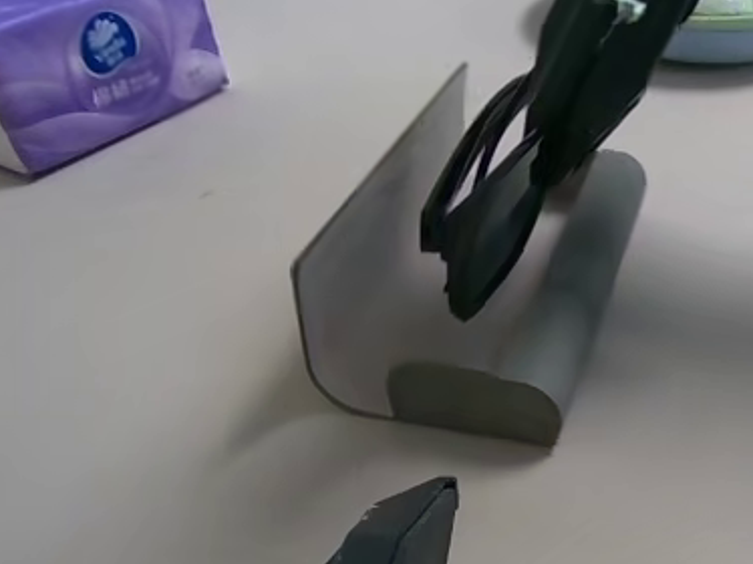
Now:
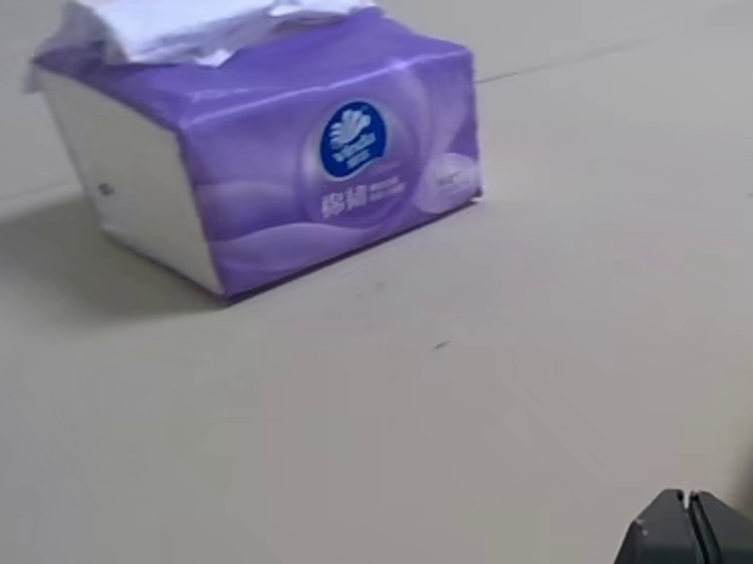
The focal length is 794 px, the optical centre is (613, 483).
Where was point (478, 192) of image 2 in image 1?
[224, 80]
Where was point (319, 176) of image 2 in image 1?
[85, 74]
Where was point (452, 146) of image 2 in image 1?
[193, 43]
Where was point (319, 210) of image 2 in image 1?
[91, 101]
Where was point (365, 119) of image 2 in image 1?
[114, 26]
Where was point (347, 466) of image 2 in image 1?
[146, 276]
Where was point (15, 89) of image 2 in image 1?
out of view
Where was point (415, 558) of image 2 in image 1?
[199, 320]
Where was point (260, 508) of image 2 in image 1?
[89, 305]
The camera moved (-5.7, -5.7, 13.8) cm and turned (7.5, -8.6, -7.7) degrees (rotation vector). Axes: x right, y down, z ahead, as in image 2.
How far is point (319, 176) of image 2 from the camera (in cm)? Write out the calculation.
Match in image 1: (85, 74)
Lens distortion: too large to triangulate
Depth ≈ 26.7 cm
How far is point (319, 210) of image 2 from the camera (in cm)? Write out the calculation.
Match in image 1: (91, 101)
Lens distortion: too large to triangulate
Depth ≈ 27.3 cm
